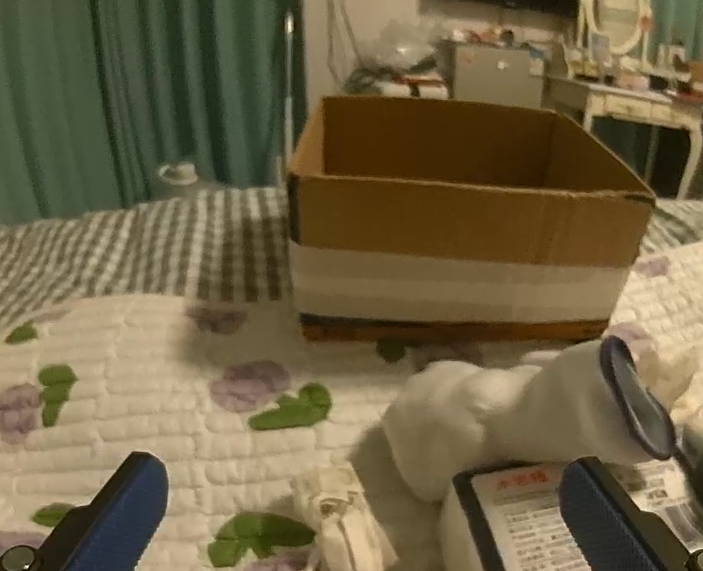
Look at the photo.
Query: At what distance from the camera does the quilt located at [148, 362] appear? Measure in m.
Result: 0.267 m
Query: Give me the depth of the open-topped cardboard box located at [463, 214]. Measure in m.
Result: 0.236 m
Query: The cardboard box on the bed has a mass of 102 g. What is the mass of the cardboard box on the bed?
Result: 102 g.
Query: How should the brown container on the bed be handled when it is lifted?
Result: Support it from beneath or grip opposite sides, and keep it upright so that any contents do not spill.
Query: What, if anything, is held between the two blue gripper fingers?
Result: Nothing.
Query: Depth of the spot located at [344, 527] from the viewer? Measure in m.
Result: 0.178 m
Query: Need the closer of the spot at pixel [445, 466] and the spot at pixel [366, 39] to the camera.
Result: The spot at pixel [445, 466]
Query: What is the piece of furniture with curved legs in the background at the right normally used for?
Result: It is normally used for sitting at while grooming or applying make-up.
